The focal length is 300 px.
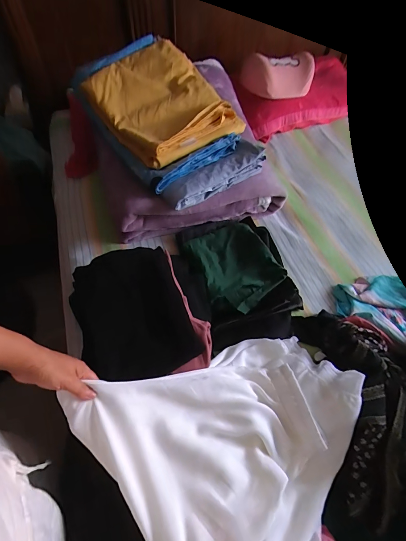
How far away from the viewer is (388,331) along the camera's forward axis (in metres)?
0.692

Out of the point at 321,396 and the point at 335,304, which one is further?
the point at 335,304

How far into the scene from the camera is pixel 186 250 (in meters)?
0.788

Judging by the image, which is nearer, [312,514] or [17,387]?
[312,514]

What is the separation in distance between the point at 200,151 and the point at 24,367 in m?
0.634

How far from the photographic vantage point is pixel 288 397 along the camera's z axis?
0.575 meters

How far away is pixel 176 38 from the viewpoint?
4.021ft

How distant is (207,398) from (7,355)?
326 mm

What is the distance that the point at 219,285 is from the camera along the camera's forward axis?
0.722 m

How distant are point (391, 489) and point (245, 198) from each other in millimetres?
683

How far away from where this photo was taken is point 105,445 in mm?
472

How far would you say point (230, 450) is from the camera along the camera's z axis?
517mm

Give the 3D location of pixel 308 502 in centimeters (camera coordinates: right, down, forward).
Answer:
(18.4, 40.5, 51.7)

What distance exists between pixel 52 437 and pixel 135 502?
555 millimetres

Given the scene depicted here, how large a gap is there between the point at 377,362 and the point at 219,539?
43.2 cm

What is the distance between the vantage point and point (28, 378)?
42.6 centimetres

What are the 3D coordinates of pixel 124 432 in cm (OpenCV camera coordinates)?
(-12.7, 26.5, 48.2)

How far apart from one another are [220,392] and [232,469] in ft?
0.397

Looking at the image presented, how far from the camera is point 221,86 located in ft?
3.252

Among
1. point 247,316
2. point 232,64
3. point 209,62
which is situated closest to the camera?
point 247,316

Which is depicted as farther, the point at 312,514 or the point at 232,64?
the point at 232,64

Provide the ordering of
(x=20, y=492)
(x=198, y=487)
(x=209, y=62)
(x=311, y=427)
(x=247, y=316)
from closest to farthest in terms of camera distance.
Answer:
(x=20, y=492), (x=198, y=487), (x=311, y=427), (x=247, y=316), (x=209, y=62)

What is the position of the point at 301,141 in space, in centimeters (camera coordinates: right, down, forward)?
(40.4, -52.7, 121.0)
